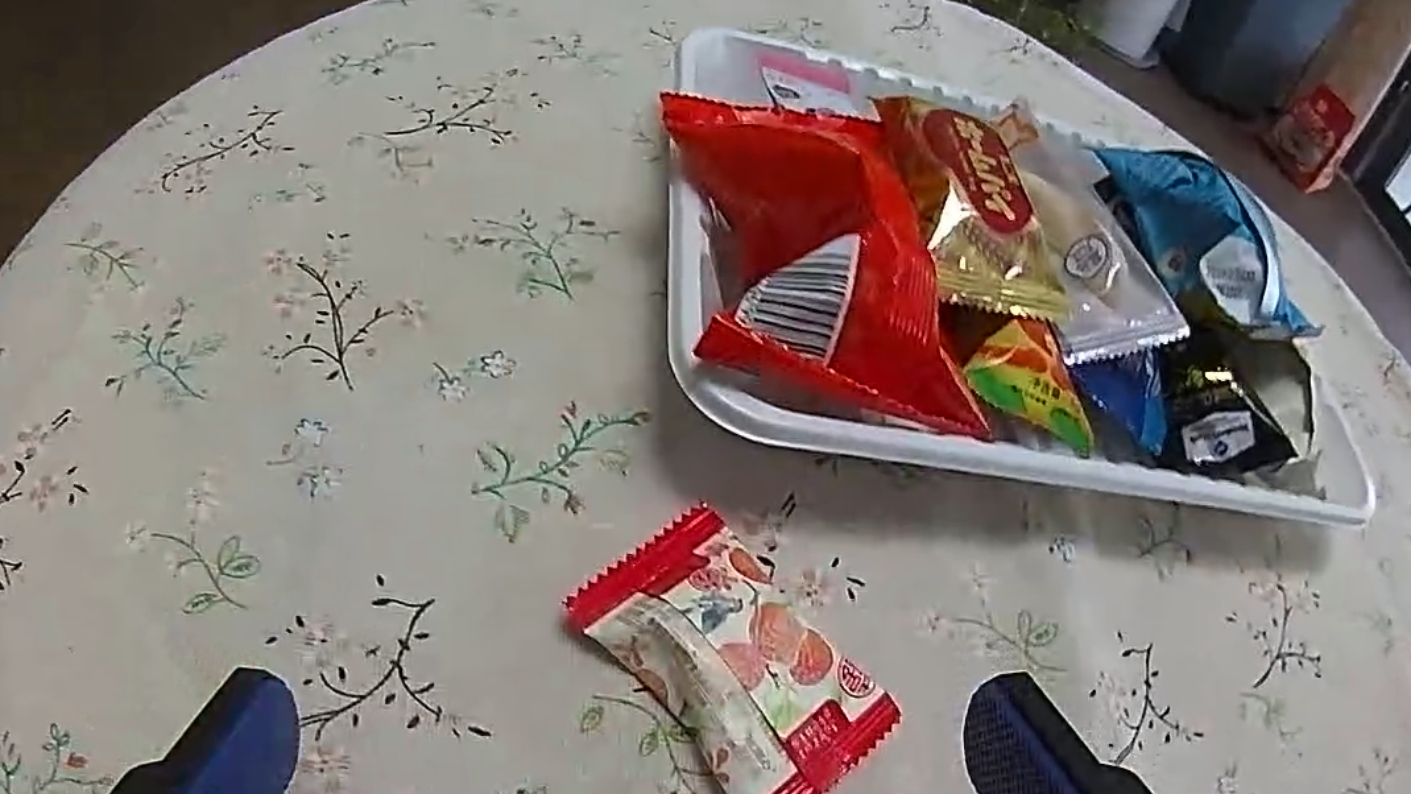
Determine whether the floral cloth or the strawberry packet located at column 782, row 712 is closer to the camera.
strawberry packet
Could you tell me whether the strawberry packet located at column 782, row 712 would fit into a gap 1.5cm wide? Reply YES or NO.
NO.
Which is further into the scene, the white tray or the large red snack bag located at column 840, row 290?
white tray
